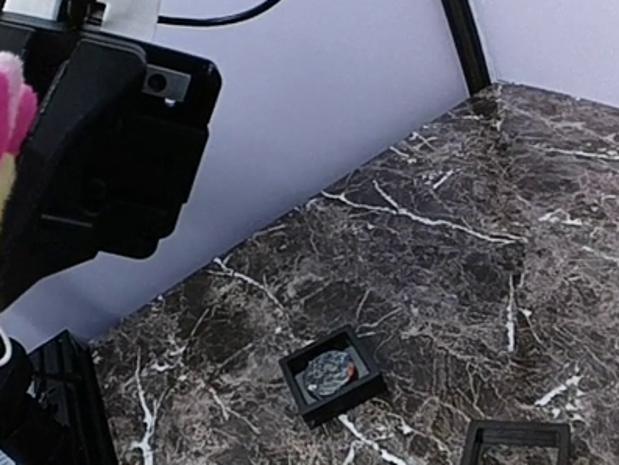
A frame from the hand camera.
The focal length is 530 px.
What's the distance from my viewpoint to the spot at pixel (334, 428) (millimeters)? Roughly 388mm.
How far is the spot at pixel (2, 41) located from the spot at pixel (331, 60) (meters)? Close to 0.622m.
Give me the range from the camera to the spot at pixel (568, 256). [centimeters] It's 44.1cm away.
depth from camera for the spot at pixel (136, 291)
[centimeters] I'd estimate 66.3cm.
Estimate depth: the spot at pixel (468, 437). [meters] Maybe 0.319m.
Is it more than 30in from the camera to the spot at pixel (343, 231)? no
